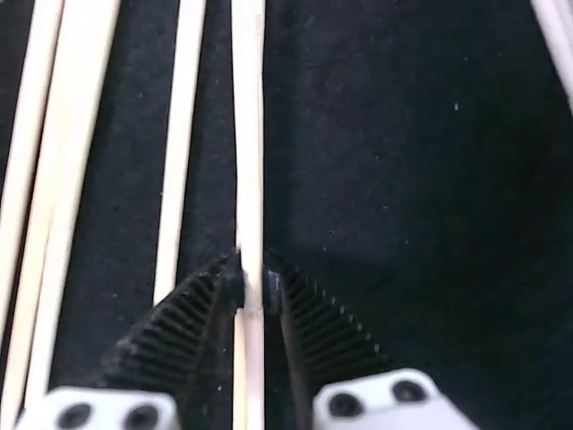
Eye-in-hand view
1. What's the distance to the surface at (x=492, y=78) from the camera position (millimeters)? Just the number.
112
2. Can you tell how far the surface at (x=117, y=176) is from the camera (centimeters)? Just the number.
11.6
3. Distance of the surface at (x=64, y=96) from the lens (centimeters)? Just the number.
10.7
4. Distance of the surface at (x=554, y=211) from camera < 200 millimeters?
Yep
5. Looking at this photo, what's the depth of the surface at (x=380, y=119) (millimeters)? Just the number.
114
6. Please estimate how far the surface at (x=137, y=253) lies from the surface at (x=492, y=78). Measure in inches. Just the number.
4.5
